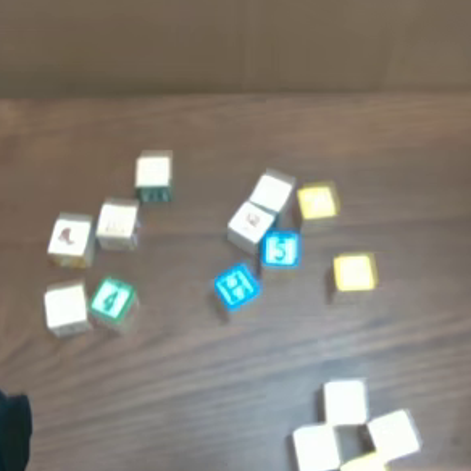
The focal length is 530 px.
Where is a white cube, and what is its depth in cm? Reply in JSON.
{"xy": [315, 437], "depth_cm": 38.2}
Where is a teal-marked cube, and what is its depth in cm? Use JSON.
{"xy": [113, 304], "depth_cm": 41.6}
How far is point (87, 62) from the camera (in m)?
0.523
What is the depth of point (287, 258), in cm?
44.4
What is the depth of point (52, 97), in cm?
54.0
